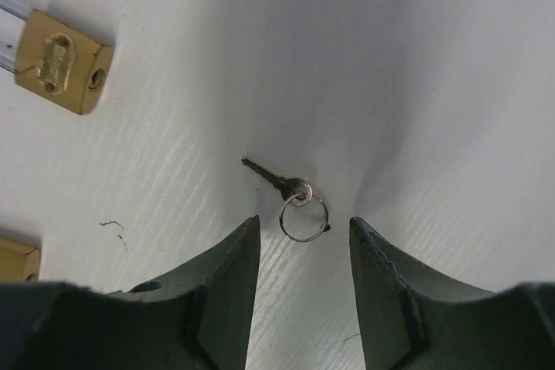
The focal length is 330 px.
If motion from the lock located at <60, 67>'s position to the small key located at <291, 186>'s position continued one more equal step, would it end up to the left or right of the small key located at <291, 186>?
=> right
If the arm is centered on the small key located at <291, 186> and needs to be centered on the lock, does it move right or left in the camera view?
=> left
